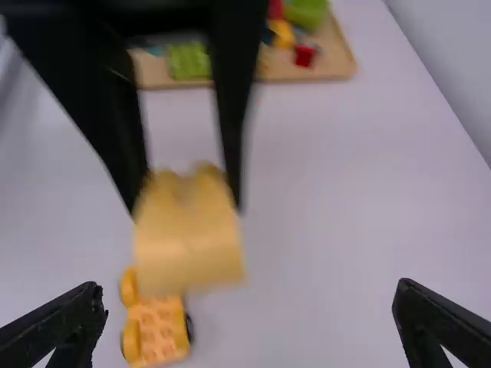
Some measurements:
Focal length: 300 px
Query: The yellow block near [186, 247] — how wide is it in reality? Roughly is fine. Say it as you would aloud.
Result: three centimetres
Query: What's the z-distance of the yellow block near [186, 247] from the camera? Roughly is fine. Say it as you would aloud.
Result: nine centimetres
